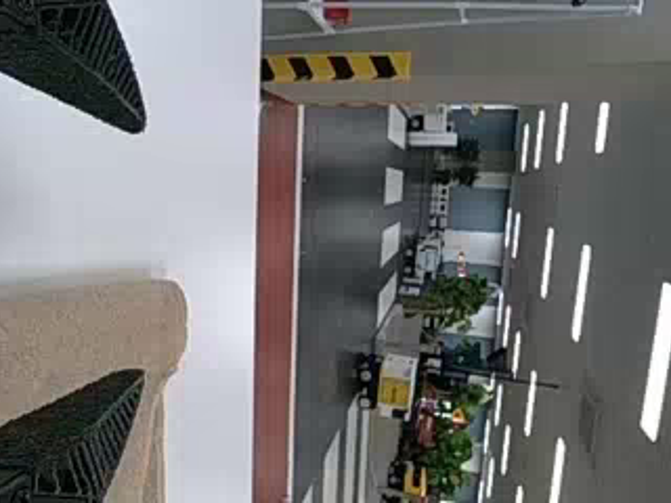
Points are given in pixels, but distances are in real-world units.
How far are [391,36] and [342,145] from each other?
2.34 meters

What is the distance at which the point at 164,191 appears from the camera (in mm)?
391

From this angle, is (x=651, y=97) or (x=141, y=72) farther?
(x=651, y=97)

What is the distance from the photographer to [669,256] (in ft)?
12.01

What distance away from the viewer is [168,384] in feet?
1.37

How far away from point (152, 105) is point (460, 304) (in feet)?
30.76

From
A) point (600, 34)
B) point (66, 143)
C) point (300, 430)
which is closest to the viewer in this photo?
point (66, 143)

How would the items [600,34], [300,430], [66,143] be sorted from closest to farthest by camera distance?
[66,143]
[600,34]
[300,430]

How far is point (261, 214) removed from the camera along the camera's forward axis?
260.6 centimetres

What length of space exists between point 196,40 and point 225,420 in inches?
16.19

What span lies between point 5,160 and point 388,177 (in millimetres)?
6899

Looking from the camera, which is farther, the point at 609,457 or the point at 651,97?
the point at 609,457

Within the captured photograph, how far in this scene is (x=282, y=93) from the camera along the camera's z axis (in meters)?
2.50

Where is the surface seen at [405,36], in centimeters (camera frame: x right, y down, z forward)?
(29.4, -90.2, 189.8)

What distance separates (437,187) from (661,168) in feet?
28.61

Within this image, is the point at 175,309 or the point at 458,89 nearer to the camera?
the point at 175,309

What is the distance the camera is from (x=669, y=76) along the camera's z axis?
185.5 centimetres

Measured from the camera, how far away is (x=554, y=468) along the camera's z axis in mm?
6431

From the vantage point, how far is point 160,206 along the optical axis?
38.6 centimetres

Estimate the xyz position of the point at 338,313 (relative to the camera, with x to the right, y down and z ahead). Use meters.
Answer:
(0.030, 0.636, 4.681)

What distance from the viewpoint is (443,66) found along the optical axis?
6.265ft

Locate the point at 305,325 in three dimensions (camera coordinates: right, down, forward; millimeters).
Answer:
(-245, 597, 3645)

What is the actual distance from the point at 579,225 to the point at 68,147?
7195 millimetres
